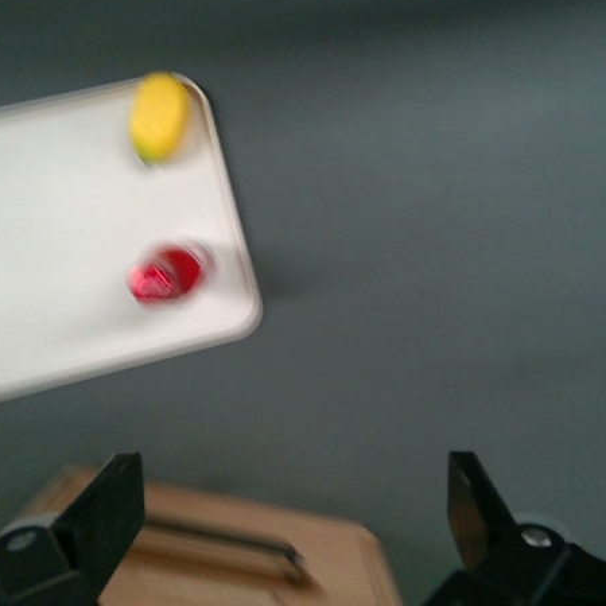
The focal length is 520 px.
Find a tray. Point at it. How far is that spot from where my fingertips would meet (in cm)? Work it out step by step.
Where the fingertips would meet: pixel (289, 462), depth: about 15.5 cm
Tray: pixel (27, 205), depth: about 52.2 cm
Forward = object depth - fingertip depth = 52.2 - 15.5 = 36.7 cm
Right of the fingertips: about -28.9 cm
Down from the fingertips: about -13.3 cm
Straight-line distance = sqrt(forward^2 + right^2 + down^2) = sqrt(36.7^2 + (-28.9)^2 + (-13.3)^2) = 48.6 cm
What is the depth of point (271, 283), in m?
0.561
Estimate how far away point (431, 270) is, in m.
0.581
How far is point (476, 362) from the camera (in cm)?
59.8
